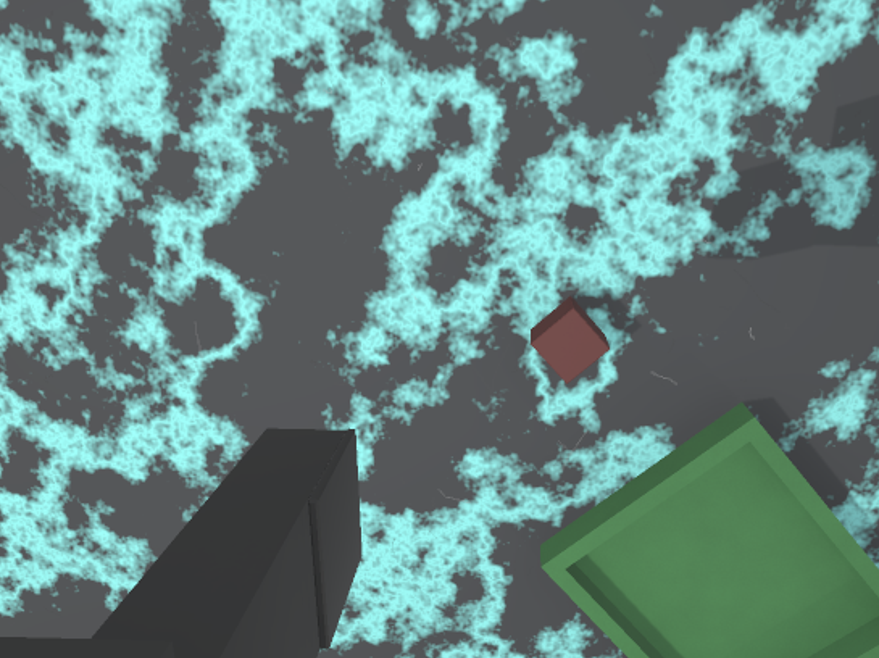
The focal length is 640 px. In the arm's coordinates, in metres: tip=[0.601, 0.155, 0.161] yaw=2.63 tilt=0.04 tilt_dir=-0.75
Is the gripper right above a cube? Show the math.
Cube: at (568, 339)
Going straight down, the gripper lands at: (587, 305)
Offset right in the picture ≈ -0.007 m
Offset up in the picture ≈ -0.008 m
Picture right, in the arm's axes = (cos(yaw), sin(yaw)) = (cos(2.63), sin(2.63)) = (-0.872, 0.490)
Picture up, in the arm's axes = (-sin(yaw), cos(yaw)) = (-0.490, -0.872)
Move = offset right · picture right + offset up · picture up = -0.007 · (-0.872, 0.490) + (-0.008) · (-0.490, -0.872) = (0.010, 0.004) m
New position = tip + move = (0.601, 0.155) + (0.010, 0.004) = (0.611, 0.159) m
Length of the move = √(0.010² + 0.004²) = 0.011 m
Lined up (within 0.02 m)? 0.011 < 0.02, so yes
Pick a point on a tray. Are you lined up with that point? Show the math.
Tray: at (729, 581)
Going straight down, the gripper lands at: (587, 305)
Offset right in the picture ≈ 0.062 m
Offset up in the picture ≈ -0.109 m
Picture right, in the arm's axes = (cos(yaw), sin(yaw)) = (cos(2.63), sin(2.63)) = (-0.872, 0.490)
Picture up, in the arm's axes = (-sin(yaw), cos(yaw)) = (-0.490, -0.872)
Move = offset right · picture right + offset up · picture up = 0.062 · (-0.872, 0.490) + (-0.109) · (-0.490, -0.872) = (-0.001, 0.125) m
New position = tip + move = (0.601, 0.155) + (-0.001, 0.125) = (0.600, 0.280) m
Length of the move = √((-0.001)² + 0.125²) = 0.125 m
Lined up (within 0.02 m)? 0.125 ≥ 0.02, so no
